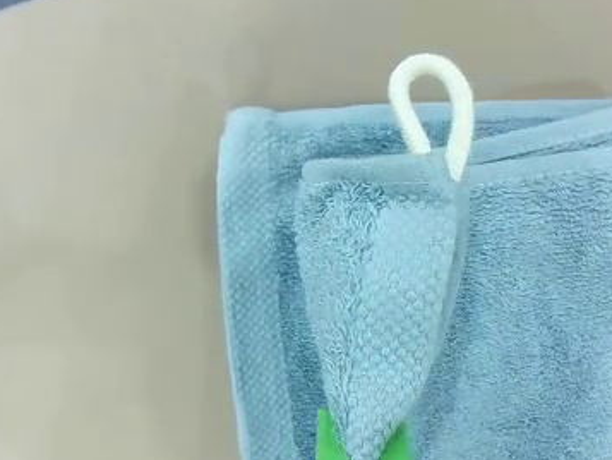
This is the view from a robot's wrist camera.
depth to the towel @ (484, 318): 19.2 cm.
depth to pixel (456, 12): 20.4 cm.
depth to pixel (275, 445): 19.7 cm.
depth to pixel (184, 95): 21.4 cm.
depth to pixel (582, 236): 17.9 cm.
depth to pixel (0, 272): 22.4 cm.
